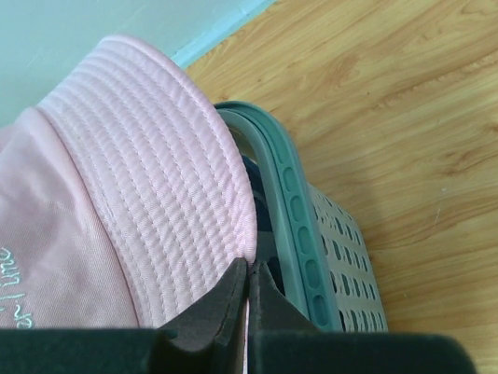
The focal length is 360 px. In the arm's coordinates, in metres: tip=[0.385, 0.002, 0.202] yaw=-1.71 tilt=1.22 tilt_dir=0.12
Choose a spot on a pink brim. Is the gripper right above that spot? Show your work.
Pink brim: pixel (166, 187)
Spot straight below the gripper: (371, 292)
Offset right in the picture ≈ -0.040 m
Offset up in the picture ≈ 0.041 m
Picture right, in the arm's axes = (cos(yaw), sin(yaw)) = (cos(-1.71), sin(-1.71)) = (-0.139, -0.990)
Picture up, in the arm's axes = (-sin(yaw), cos(yaw)) = (0.990, -0.139)
Move = offset right * picture right + offset up * picture up = -0.040 * (-0.139, -0.990) + 0.041 * (0.990, -0.139) = (0.046, 0.034) m
Goal = tip + move = (0.385, 0.002) + (0.046, 0.034) = (0.431, 0.036) m
Length of the move = sqrt(0.046^2 + 0.034^2) = 0.057 m
Lined up (within 0.02 m)? 0.057 >= 0.02, so no
